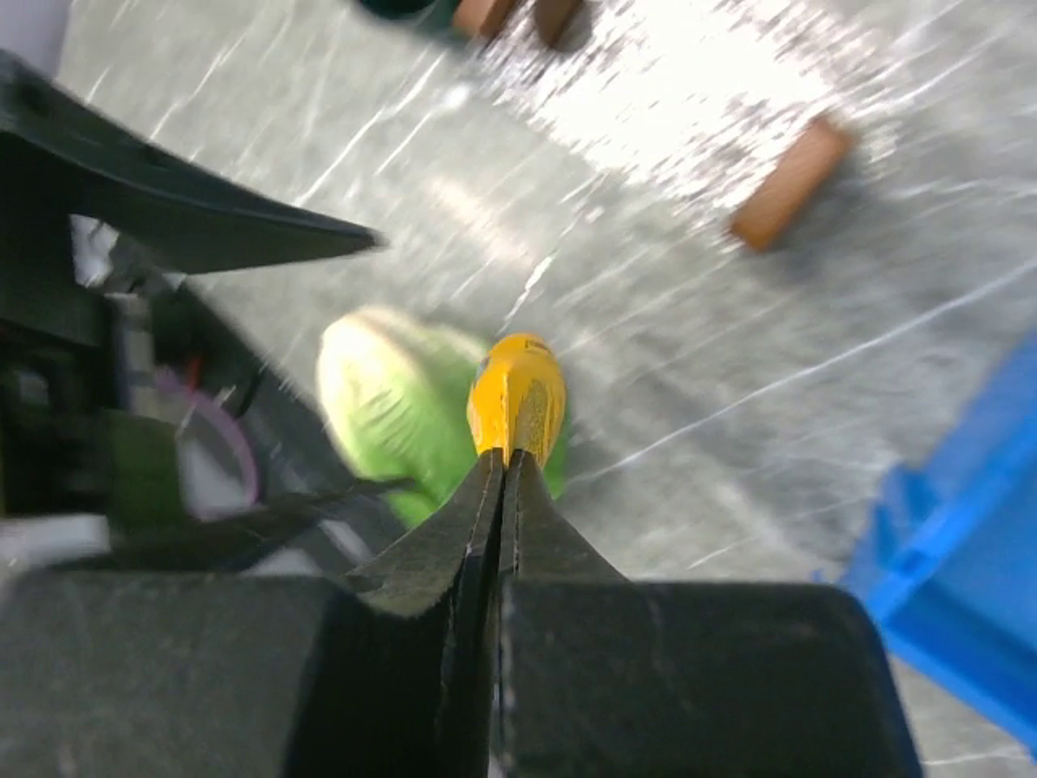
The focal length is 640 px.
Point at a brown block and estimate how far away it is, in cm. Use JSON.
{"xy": [822, 146], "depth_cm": 25.2}
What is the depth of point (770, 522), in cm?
37.1
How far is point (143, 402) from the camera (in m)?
0.214
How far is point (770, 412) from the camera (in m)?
0.360
